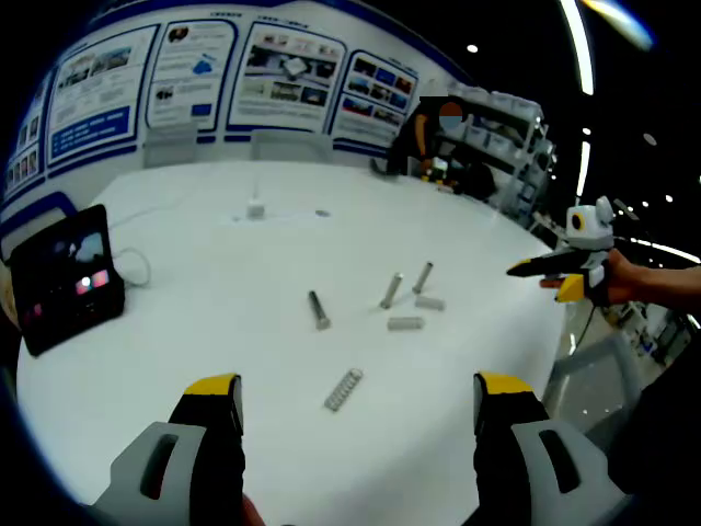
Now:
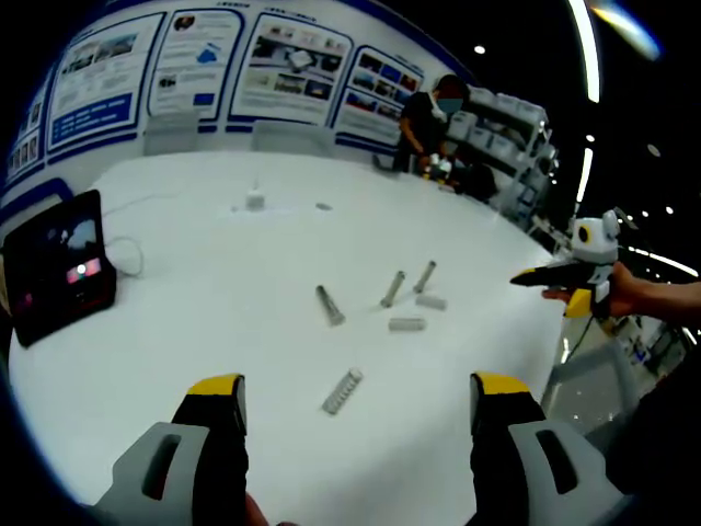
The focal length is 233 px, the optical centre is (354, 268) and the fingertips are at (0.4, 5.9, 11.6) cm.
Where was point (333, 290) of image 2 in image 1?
[324, 295]
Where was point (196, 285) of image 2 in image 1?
[200, 293]
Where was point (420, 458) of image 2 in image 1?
[423, 458]
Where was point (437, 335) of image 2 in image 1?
[436, 334]
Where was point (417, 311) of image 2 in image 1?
[416, 311]
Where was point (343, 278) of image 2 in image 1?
[340, 284]
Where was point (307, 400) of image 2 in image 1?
[308, 399]
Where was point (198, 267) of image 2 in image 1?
[202, 276]
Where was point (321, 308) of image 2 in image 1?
[312, 313]
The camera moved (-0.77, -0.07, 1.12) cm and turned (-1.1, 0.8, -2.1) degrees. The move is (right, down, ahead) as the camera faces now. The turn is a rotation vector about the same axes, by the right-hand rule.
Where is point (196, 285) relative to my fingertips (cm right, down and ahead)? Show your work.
Match in image 1: (200, 293)
Lens distortion: too large to triangulate
Estimated depth ≈ 24.2 cm
Right of the camera ≈ -19.7 cm
Down from the camera ≈ 2.1 cm
From the fingertips = (right, down, depth) − fingertips = (-19.7, 2.1, 24.2) − (0.4, 5.9, 11.6) = (-20.1, -3.8, 12.6) cm
Would the fingertips close on that exact spot? no
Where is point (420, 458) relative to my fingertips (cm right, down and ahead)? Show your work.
Match in image 1: (423, 458)
Lens distortion: too large to triangulate
Estimated depth ≈ 15.7 cm
Right of the camera ≈ 6.2 cm
Down from the camera ≈ 17.8 cm
From the fingertips = (right, down, depth) − fingertips = (6.2, 17.8, 15.7) − (0.4, 5.9, 11.6) = (5.8, 11.9, 4.1) cm
Would the fingertips close on that exact spot? no
